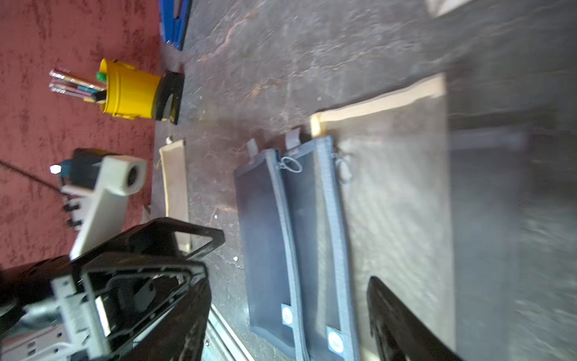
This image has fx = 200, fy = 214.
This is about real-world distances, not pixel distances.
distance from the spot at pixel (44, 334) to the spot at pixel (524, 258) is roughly 33.7 centimetres
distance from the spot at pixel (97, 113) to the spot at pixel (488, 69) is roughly 71.1 centimetres
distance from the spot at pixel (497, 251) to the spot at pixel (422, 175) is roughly 6.3 centimetres
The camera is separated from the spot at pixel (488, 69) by 13.5 centimetres.
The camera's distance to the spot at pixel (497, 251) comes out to 13.5 centimetres.
